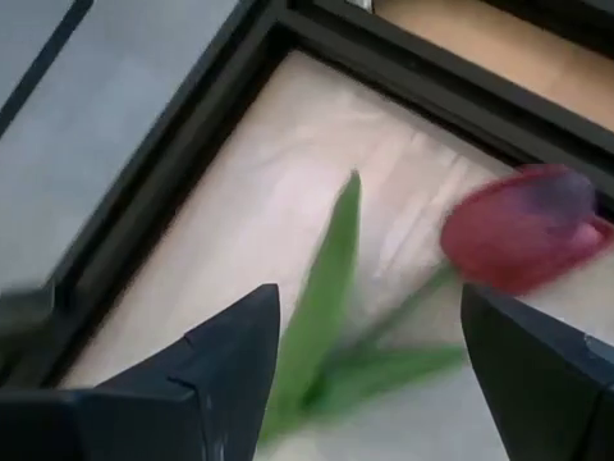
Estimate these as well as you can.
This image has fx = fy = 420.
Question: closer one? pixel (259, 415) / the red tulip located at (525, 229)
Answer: Pixel (259, 415) is in front.

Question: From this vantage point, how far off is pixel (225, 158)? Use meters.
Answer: It's about 0.201 meters away.

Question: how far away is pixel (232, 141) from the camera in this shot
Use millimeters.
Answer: About 202 millimeters from the camera.

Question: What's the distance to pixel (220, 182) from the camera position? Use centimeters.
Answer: Close to 20.0 centimeters.

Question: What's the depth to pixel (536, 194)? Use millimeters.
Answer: Depth: 131 millimeters.

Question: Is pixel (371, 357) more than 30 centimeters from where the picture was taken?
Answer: no

